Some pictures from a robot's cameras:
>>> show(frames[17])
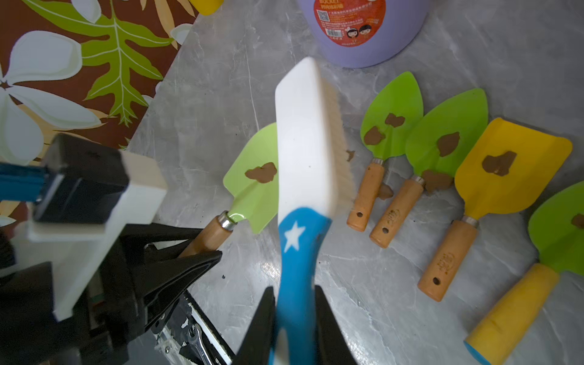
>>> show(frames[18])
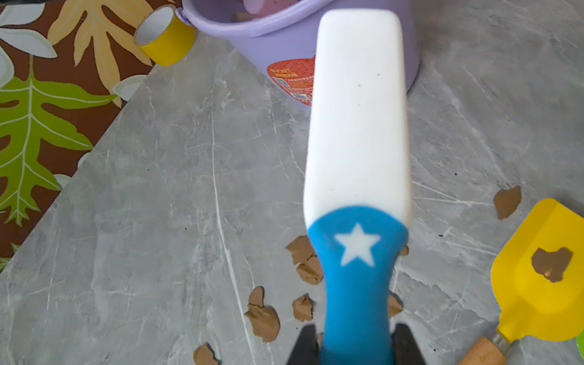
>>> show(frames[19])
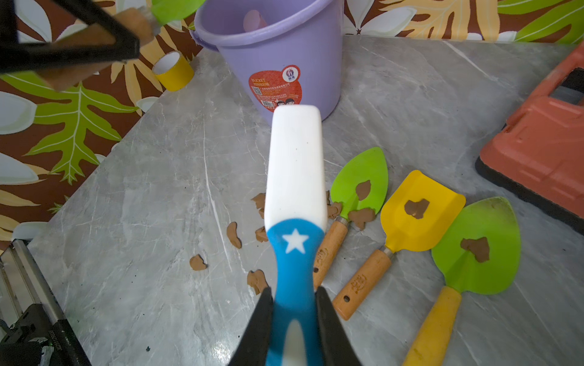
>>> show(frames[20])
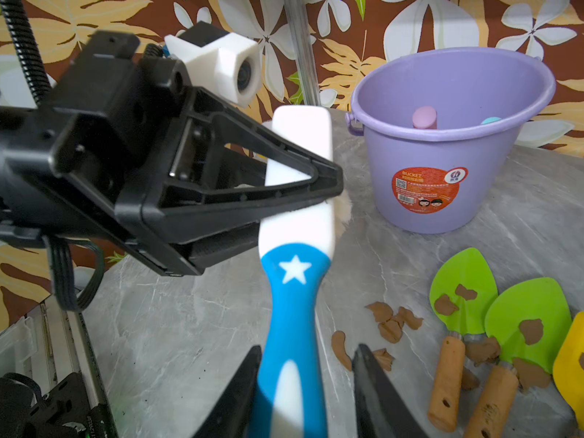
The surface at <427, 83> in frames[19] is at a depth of 34.8 cm.
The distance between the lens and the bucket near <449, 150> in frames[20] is 24.2 cm.
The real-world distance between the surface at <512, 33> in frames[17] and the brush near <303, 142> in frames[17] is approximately 32.9 cm.
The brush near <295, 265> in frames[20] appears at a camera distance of 10.3 cm.
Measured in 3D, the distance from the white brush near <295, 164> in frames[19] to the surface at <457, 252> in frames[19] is 23.2 cm.
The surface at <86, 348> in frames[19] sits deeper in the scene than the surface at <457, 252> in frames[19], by 7.0 cm.
